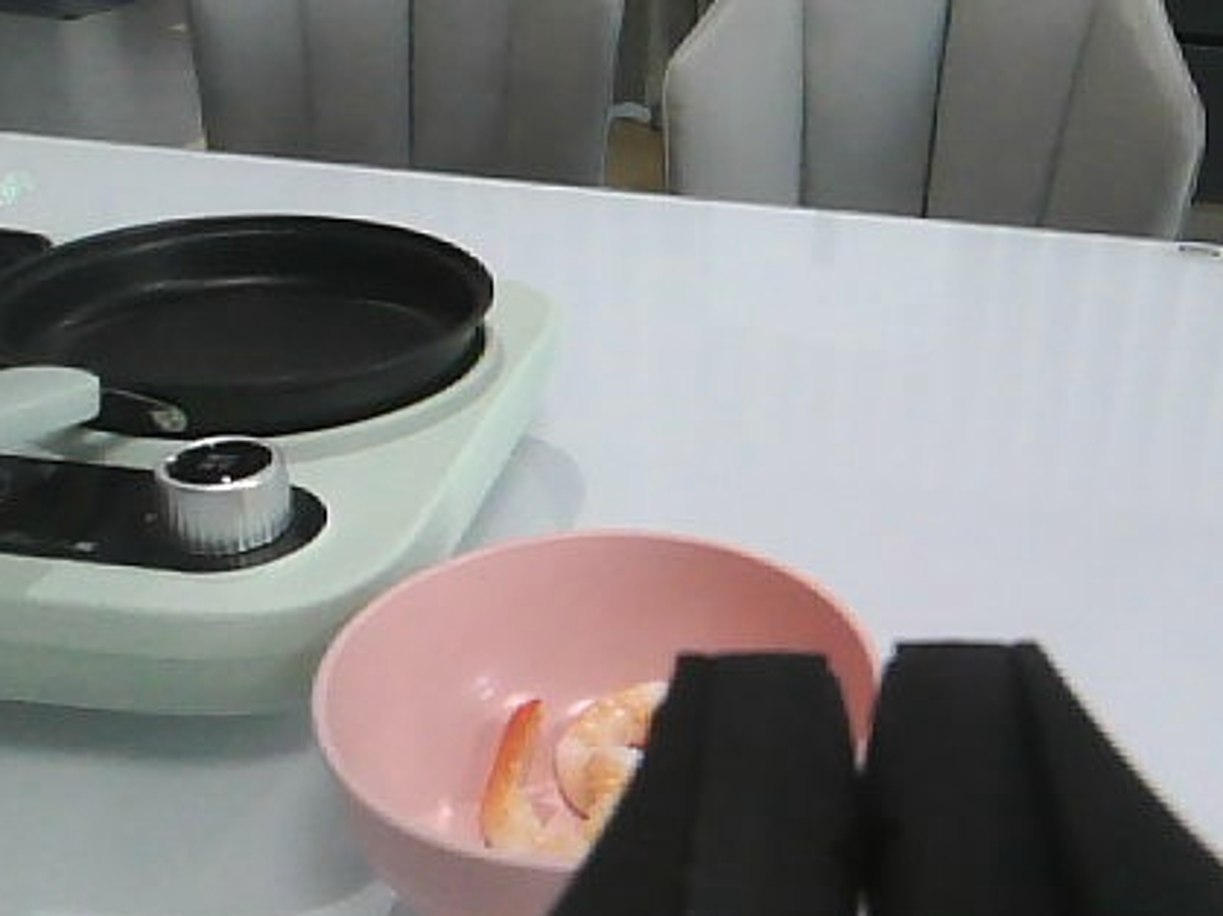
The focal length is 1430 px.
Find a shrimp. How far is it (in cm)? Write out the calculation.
Position in the image: (605, 739)
Opposite edges: (569, 803), (637, 684)
Apparent size = sqrt((637 - 569)^2 + (803 - 684)^2) = 137 px
True size ≈ 3.7 cm
Depth = focal length * true size / apparent size = 1430 * 3.7 / 137 = 38.6 cm
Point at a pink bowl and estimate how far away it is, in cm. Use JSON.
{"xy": [573, 616], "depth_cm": 39.2}
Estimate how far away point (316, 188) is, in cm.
86.7
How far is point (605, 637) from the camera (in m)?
0.39
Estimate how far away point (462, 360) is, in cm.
48.3
